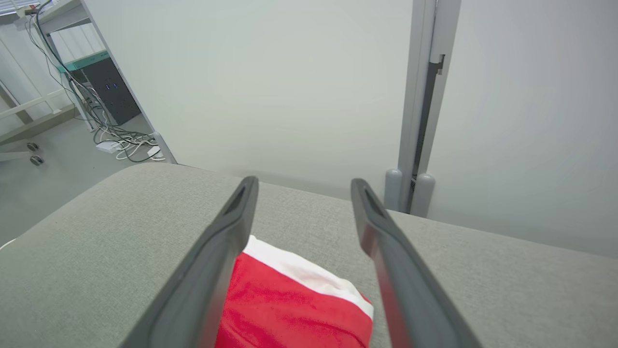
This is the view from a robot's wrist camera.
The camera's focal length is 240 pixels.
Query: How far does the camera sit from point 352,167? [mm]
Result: 622
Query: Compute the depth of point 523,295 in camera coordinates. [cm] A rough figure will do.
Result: 21
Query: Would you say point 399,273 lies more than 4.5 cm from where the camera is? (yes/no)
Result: yes
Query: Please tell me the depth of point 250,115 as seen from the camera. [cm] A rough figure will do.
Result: 68
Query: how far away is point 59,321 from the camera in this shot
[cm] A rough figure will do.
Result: 25
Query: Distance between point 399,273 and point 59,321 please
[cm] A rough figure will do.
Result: 39
